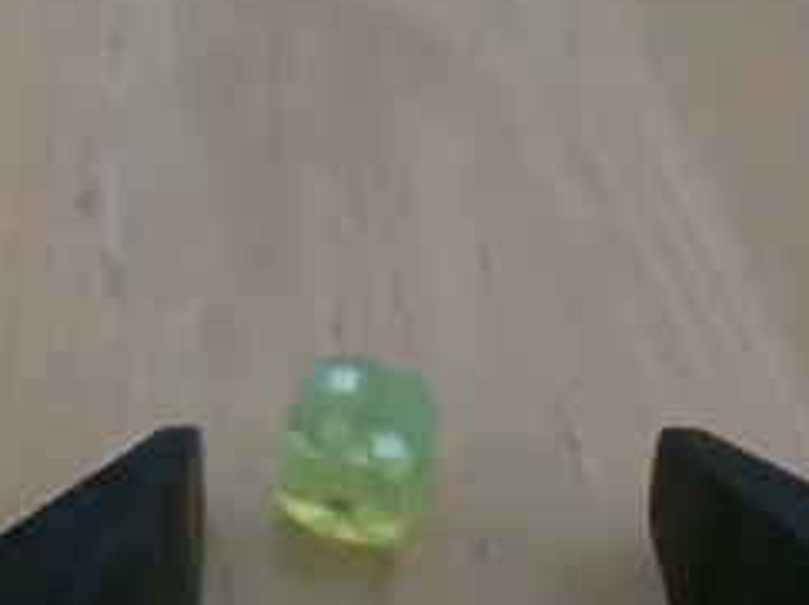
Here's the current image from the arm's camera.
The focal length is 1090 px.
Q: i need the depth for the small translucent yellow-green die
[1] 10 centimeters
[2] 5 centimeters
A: 1
